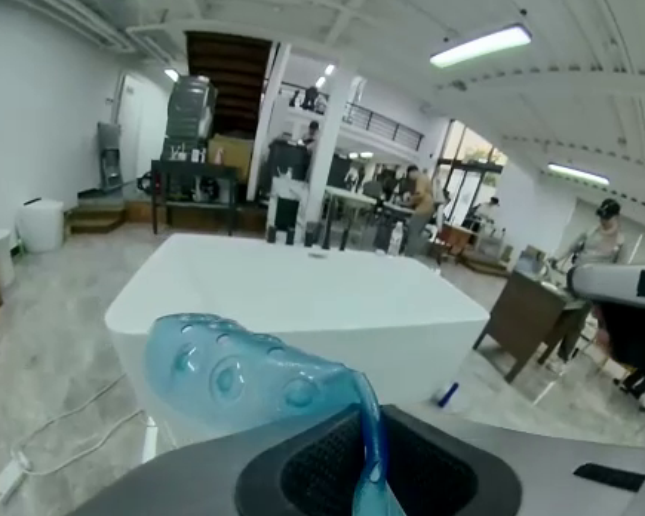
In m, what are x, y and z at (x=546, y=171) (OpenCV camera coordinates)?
(5.100, -2.352, 3.665)

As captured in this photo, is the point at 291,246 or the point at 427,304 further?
the point at 291,246

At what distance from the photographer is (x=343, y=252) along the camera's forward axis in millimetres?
1308

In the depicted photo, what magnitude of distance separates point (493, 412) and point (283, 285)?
4.658 feet

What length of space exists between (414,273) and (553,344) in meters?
1.73

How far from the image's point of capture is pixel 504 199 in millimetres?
4816

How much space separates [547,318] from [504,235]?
17.148ft

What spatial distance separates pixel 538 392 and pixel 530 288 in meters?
0.89

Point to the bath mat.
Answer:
(242, 369)

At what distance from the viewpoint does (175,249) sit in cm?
93.1

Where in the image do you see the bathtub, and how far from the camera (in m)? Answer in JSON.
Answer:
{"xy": [316, 295], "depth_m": 0.783}

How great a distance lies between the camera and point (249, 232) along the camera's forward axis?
10.416ft

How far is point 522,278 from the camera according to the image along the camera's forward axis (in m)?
1.20

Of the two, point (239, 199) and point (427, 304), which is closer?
point (427, 304)

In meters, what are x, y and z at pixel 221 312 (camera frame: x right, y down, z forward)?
(-0.283, 0.142, 0.603)

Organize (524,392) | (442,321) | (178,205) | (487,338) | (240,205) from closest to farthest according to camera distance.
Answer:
(442,321), (524,392), (487,338), (178,205), (240,205)

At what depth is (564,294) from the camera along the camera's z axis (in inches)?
39.08

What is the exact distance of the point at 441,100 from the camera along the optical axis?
10.112 feet

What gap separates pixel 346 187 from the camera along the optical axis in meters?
3.49
